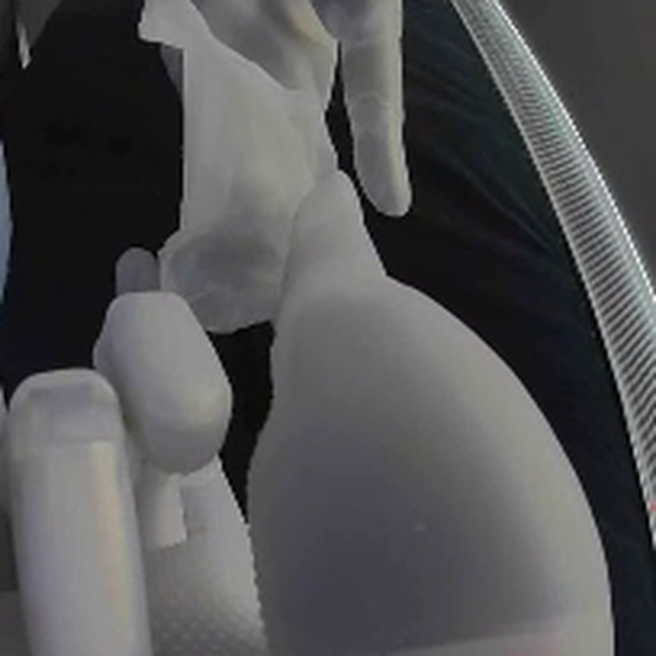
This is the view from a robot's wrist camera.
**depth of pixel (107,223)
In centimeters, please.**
Approximately 72.0 cm.

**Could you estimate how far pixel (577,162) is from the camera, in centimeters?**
About 155.3 cm.

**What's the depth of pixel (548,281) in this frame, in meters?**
Depth: 1.363 m.

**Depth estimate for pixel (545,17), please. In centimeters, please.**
About 168.7 cm.

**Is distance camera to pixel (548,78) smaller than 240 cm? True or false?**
True.

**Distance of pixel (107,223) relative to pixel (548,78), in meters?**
approx 1.838 m

